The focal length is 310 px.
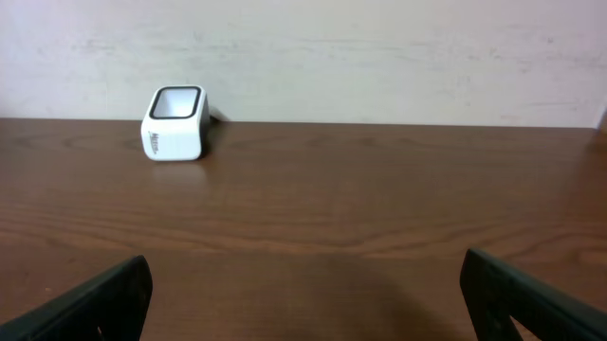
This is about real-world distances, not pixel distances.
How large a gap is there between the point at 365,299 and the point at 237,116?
44.8cm

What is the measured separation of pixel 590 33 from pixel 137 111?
0.83 meters

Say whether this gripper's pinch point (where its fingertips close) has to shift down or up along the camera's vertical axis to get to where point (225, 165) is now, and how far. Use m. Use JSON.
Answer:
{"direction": "up", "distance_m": 0.041}

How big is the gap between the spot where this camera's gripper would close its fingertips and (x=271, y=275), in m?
0.21

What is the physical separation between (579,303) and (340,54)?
1.753ft

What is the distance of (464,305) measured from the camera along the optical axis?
0.26 metres

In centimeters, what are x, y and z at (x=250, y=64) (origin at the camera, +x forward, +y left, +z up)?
(56.0, 9.1, 19.1)

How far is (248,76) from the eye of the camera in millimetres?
572

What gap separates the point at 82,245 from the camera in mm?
328

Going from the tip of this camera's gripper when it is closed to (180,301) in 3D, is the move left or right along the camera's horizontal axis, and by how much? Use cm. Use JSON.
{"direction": "left", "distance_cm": 10.6}

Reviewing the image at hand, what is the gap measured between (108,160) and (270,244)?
32.8 centimetres

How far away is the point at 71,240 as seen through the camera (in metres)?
0.34

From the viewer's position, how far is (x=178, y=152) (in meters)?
0.47

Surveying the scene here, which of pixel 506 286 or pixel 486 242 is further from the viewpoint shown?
pixel 486 242

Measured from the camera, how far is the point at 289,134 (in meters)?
0.56

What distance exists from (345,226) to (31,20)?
2.135ft

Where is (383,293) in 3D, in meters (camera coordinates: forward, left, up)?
(0.276, -0.075, -0.112)

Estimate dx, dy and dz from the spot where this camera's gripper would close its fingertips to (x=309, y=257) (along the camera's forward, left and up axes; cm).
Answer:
(22.0, -0.9, -5.5)

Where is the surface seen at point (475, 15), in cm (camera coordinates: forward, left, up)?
(50.1, -28.7, 25.3)

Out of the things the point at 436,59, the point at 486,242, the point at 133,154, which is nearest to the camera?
the point at 486,242

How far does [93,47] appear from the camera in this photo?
1.836ft

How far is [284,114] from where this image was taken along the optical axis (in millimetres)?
608

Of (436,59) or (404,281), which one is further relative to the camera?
(436,59)

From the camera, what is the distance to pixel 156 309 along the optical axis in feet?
0.87

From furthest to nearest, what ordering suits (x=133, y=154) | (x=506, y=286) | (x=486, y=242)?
(x=133, y=154)
(x=486, y=242)
(x=506, y=286)

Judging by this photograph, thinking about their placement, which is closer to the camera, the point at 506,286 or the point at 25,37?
the point at 506,286

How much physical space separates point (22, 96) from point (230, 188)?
53.5 cm
